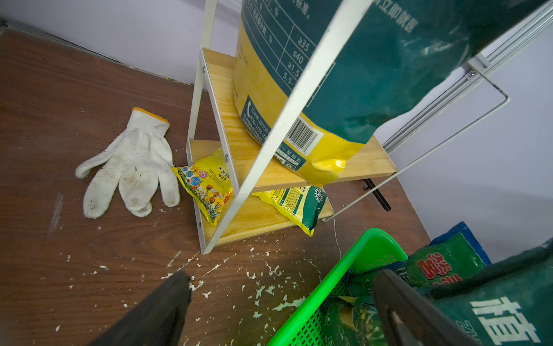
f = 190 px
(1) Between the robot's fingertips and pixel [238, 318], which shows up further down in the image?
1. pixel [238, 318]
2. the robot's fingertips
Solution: 1
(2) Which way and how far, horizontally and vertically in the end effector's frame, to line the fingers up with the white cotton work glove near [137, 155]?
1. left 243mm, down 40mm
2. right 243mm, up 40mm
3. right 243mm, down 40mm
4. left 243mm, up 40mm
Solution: 1
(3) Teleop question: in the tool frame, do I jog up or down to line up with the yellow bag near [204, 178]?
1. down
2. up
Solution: 1
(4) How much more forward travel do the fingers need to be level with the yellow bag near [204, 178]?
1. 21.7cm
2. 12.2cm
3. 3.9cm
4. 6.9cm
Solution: 1
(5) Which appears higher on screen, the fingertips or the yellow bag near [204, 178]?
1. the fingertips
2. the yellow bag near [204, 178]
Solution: 2
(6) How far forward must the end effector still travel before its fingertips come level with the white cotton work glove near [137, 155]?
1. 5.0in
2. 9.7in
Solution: 2
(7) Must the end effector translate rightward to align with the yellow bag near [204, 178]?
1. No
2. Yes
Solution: 1
